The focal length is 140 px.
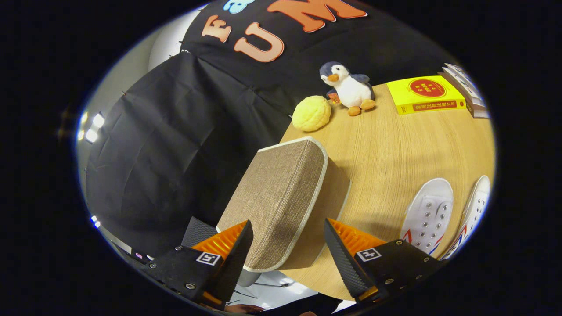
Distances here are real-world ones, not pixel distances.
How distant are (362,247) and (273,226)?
121 mm

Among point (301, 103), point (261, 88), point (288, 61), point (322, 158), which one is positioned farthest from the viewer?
point (261, 88)

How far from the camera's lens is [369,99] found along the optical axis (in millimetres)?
358

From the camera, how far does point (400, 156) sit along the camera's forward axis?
250 millimetres

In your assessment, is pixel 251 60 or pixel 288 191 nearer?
pixel 288 191

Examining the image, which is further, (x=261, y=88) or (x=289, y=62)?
(x=261, y=88)

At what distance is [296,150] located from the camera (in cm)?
23.2

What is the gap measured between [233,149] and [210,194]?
38.8 centimetres

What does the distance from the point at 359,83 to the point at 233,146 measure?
33.36 inches

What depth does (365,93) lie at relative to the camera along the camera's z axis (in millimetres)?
353

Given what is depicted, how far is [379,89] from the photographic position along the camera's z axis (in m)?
0.386

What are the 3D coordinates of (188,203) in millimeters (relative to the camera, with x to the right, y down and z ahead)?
(-657, 309, 774)

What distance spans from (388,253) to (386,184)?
0.243m

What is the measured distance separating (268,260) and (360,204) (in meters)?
0.223

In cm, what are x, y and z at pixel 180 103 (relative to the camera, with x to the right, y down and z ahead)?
(-70.7, -46.6, 69.4)

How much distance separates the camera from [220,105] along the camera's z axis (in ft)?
2.796

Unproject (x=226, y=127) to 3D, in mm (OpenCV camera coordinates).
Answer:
(-401, -286, 892)

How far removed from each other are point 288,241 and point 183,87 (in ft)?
3.785

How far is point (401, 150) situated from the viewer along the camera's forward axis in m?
0.253

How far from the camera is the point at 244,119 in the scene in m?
0.949

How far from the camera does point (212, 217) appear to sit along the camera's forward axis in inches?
34.48

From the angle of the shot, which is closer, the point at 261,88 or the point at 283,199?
the point at 283,199

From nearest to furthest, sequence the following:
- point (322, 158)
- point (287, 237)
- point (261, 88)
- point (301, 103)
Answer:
point (287, 237) < point (322, 158) < point (301, 103) < point (261, 88)
